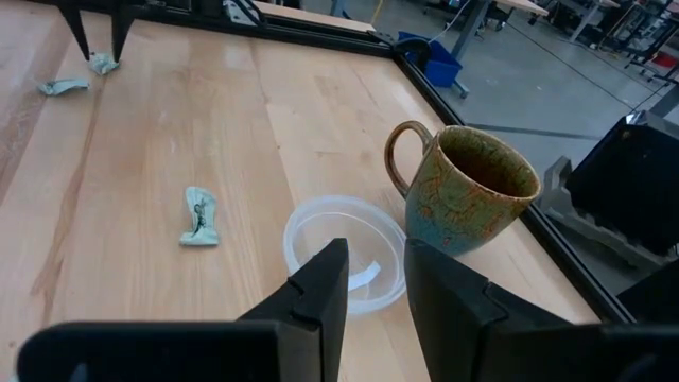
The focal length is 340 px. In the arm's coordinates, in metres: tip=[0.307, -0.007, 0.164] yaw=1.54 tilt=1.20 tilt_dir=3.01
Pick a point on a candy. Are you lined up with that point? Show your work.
Candy: at (199, 221)
Going straight down, the gripper lands: below the image
Error right in the image ≈ -0.098 m
Error up in the image ≈ 0.133 m
Image right, in the arm's axes = (cos(yaw), sin(yaw)) = (cos(1.54), sin(1.54)) = (0.031, 1.000)
Image up, in the arm's axes = (-sin(yaw), cos(yaw)) = (-1.000, 0.031)
Move = error right × image right + error up × image up = -0.098 × (0.031, 1.000) + 0.133 × (-1.000, 0.031) = (-0.136, -0.094) m
New position = tip + move = (0.307, -0.007) + (-0.136, -0.094) = (0.171, -0.101) m
Distance to move = √((-0.136)² + (-0.094)²) = 0.165 m
Lined up (within 0.02 m)? 0.165 ≥ 0.02, so no
